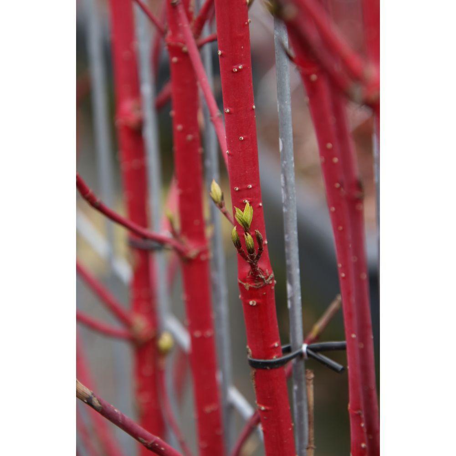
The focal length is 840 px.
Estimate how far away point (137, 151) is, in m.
0.58
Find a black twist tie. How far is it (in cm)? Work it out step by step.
Pixel: (304, 354)
Edge pixels: (249, 362), (345, 348)
Size in the image = √((345 - 249)² + (362 - 348)²) = 97 px
Real size ≈ 4.3 cm
Depth = focal length · real size / size in the image = 840 · 4.3 / 97 = 37.2 cm
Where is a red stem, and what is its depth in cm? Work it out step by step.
Pixel: (202, 82)
Edge pixels: (178, 4), (227, 165)
Size in the image = √((227 - 178)² + (165 - 4)²) = 168 px
Real size ≈ 7.3 cm
Depth = focal length · real size / size in the image = 840 · 7.3 / 168 = 36.5 cm
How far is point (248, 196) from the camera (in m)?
0.35
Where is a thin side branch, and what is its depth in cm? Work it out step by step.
Pixel: (125, 221)
Edge pixels: (76, 185), (185, 254)
Size in the image = √((185 - 76)² + (254 - 185)²) = 129 px
Real size ≈ 6.1 cm
Depth = focal length · real size / size in the image = 840 · 6.1 / 129 = 39.7 cm
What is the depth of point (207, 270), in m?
0.46
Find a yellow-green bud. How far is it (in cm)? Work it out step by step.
Pixel: (245, 216)
Edge pixels: (244, 229), (248, 201)
Size in the image = √((248 - 244)² + (229 - 201)²) = 28 px
Real size ≈ 1.1 cm
Depth = focal length · real size / size in the image = 840 · 1.1 / 28 = 33.0 cm
